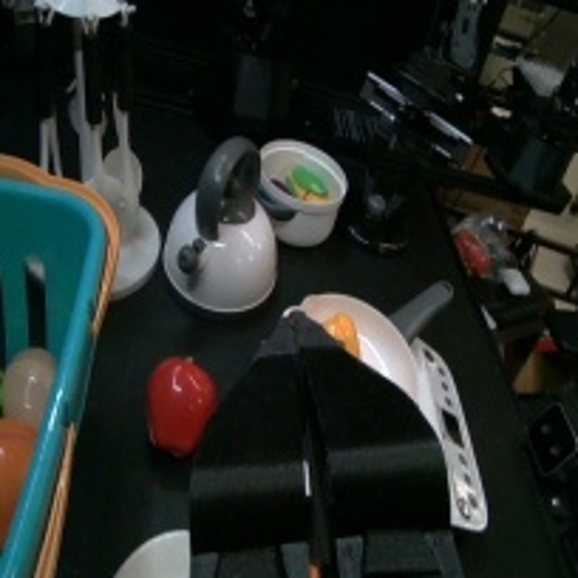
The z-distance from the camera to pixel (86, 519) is 0.303 metres.
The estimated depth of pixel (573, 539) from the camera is 0.380 metres.
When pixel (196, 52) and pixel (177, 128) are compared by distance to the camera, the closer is pixel (177, 128).
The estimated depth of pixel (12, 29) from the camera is 0.693 metres.
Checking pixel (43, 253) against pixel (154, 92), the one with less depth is pixel (43, 253).
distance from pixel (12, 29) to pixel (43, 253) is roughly 0.557 metres
